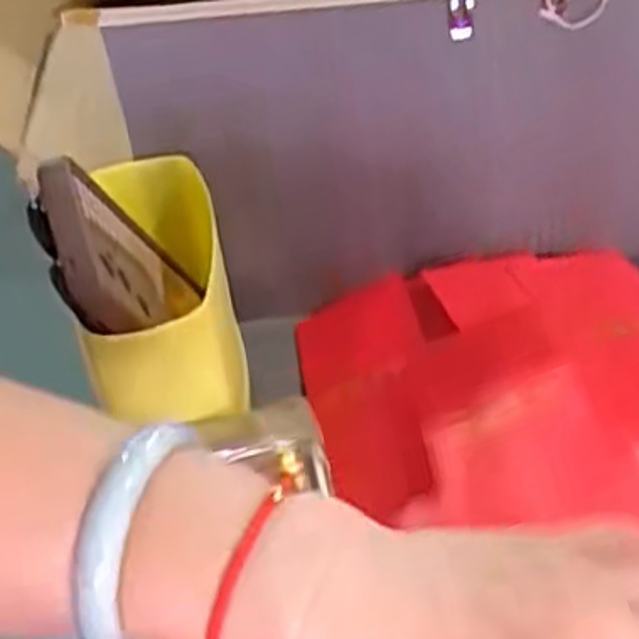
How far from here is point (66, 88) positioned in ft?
2.536

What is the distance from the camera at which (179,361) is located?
1.532ft

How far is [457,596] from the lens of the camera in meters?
0.261

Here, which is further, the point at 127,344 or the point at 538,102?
the point at 538,102

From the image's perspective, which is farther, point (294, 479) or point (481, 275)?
point (481, 275)

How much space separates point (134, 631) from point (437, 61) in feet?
1.166

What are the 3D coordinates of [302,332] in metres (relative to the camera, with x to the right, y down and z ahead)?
(-0.010, 0.008, 0.613)

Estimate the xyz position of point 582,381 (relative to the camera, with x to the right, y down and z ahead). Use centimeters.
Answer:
(12.3, 2.9, 45.5)

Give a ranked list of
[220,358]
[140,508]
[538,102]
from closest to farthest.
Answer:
[140,508]
[220,358]
[538,102]

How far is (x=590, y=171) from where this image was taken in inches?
22.61

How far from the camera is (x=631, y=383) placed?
466mm

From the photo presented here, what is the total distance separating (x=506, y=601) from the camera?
0.849ft

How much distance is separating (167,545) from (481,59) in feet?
1.125

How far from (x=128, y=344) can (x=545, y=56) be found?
0.265 m

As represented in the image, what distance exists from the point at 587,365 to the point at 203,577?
25.1 centimetres

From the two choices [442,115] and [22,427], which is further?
[442,115]

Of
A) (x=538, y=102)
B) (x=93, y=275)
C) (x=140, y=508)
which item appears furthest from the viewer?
(x=538, y=102)

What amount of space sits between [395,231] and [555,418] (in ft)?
0.696

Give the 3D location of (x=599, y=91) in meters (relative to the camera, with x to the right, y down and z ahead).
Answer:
(0.155, -0.126, 0.536)

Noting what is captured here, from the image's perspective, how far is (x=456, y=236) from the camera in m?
0.621

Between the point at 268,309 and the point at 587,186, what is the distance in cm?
22.1

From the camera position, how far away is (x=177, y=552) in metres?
0.282

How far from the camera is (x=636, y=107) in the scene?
0.540 meters
